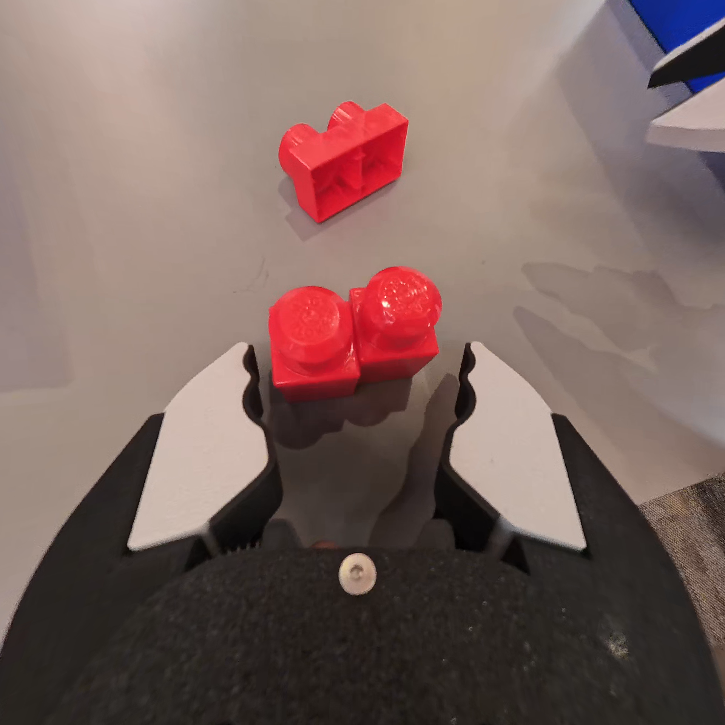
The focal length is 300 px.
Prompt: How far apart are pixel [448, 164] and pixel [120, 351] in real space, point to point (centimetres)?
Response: The straight-line distance between pixel [448, 164] and pixel [120, 351] is 21.5 centimetres.

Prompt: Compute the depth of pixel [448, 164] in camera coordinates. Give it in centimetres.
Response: As far as I can tell, pixel [448, 164] is 19.6 centimetres from the camera.

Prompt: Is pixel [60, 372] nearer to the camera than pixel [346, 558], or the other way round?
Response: Of pixel [60, 372] and pixel [346, 558], the one nearer the lens is pixel [346, 558].

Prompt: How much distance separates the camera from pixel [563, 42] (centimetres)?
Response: The photo places pixel [563, 42] at a depth of 24.6 centimetres.

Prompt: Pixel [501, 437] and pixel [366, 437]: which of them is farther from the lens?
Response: Out of pixel [501, 437] and pixel [366, 437], the one further from the camera is pixel [366, 437].

